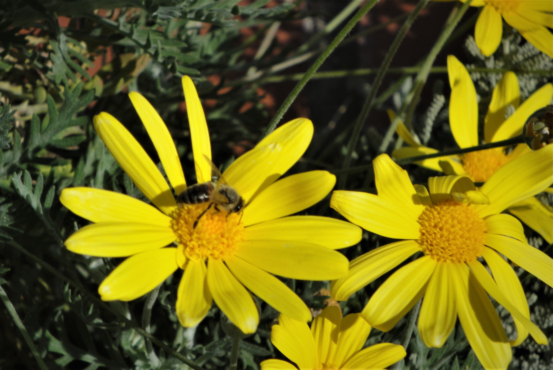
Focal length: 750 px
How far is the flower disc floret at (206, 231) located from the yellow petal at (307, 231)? 0.021 m
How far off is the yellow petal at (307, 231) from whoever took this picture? 0.140 m
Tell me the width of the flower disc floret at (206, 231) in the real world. 0.015 m
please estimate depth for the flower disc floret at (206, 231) 0.148 m
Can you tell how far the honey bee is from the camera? 0.152 m
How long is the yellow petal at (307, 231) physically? 0.022 m
